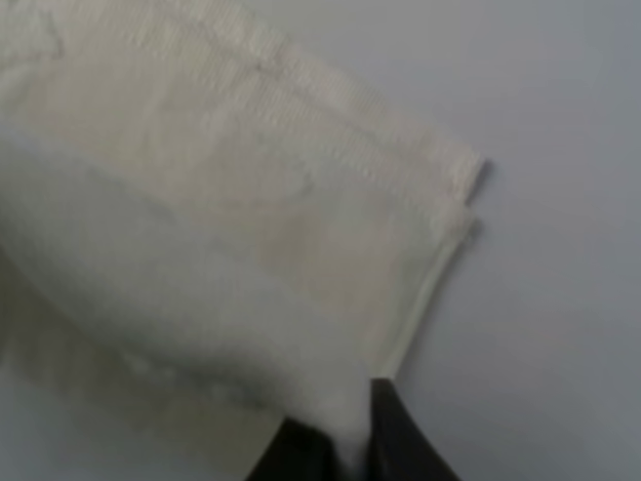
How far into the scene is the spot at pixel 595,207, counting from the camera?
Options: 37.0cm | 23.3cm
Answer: 23.3cm
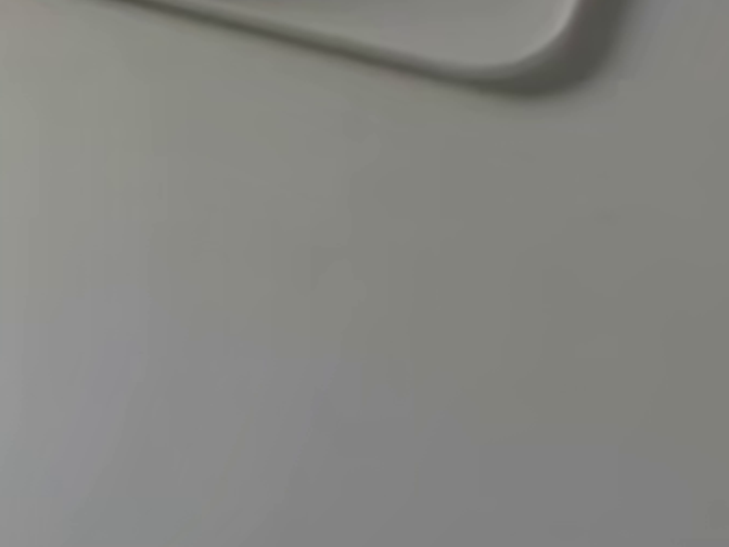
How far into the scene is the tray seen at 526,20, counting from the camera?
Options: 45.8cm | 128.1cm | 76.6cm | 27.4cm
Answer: 45.8cm
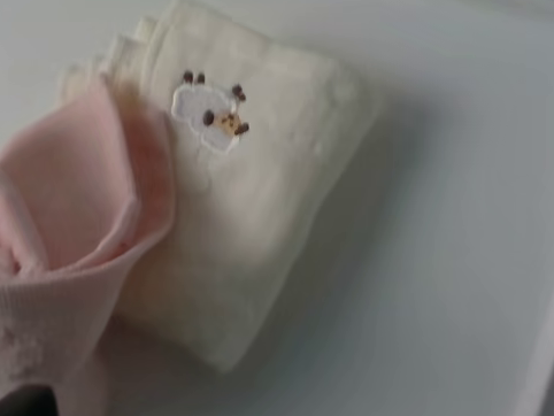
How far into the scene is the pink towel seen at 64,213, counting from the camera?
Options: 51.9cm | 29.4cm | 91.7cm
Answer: 29.4cm
